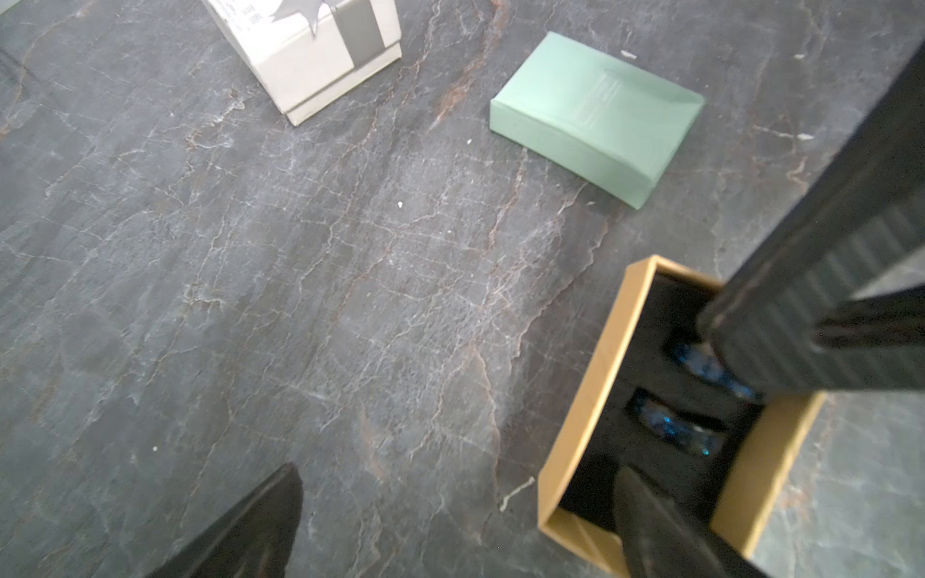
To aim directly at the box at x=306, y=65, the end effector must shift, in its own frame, up.
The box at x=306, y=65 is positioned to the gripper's left.
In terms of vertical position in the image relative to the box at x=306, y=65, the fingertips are further down.
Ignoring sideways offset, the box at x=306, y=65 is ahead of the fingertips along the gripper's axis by 125 mm.
